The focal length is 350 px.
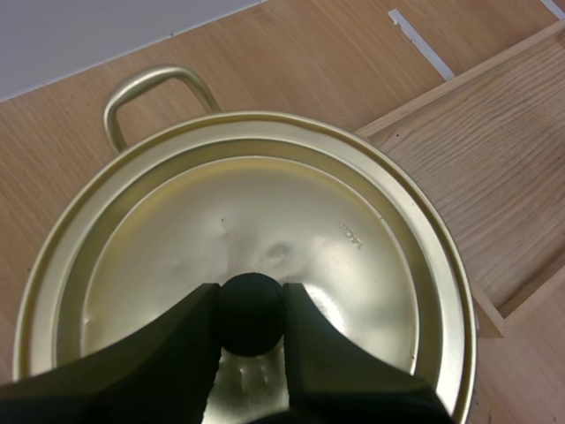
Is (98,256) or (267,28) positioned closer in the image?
(98,256)

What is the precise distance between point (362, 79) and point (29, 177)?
25.2cm

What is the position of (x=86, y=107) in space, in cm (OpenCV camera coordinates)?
(-14.2, -7.3, 23.9)

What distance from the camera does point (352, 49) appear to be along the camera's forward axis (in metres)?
0.29

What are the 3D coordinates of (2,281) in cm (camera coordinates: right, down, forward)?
(-16.7, 4.1, 19.8)

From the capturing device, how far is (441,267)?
0.16 meters

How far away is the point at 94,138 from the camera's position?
23.3 cm

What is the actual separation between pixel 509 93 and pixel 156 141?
292 millimetres

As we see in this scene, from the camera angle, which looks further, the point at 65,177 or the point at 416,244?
the point at 65,177

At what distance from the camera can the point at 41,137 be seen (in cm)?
22.7

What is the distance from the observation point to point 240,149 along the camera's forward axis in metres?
0.16

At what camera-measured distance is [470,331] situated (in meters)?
0.15

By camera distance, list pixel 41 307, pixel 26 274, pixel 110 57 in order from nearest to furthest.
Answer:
pixel 41 307
pixel 26 274
pixel 110 57

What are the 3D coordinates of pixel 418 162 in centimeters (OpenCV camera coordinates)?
(9.7, -3.6, 25.6)

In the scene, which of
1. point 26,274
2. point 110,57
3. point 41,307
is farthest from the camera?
point 110,57

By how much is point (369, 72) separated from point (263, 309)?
241 millimetres

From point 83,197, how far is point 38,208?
0.09 meters

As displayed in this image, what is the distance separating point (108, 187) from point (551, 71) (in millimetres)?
371

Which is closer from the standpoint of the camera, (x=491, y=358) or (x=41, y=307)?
(x=41, y=307)

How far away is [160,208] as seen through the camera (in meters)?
0.15

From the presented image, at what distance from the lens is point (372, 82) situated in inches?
11.17

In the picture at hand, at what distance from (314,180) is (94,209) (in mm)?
98

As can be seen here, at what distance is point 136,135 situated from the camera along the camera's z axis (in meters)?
0.24
